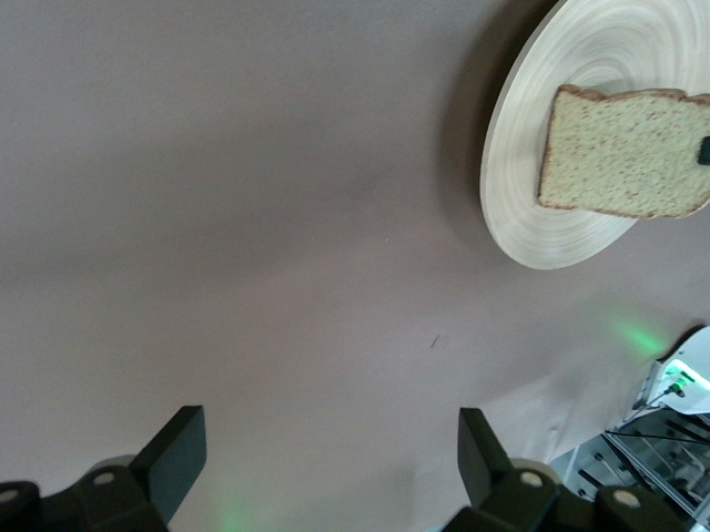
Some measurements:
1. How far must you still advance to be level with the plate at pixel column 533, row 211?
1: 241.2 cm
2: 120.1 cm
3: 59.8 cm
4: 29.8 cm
4
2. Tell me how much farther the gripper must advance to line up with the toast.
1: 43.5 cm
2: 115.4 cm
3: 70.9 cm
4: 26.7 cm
4
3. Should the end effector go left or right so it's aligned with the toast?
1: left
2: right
2
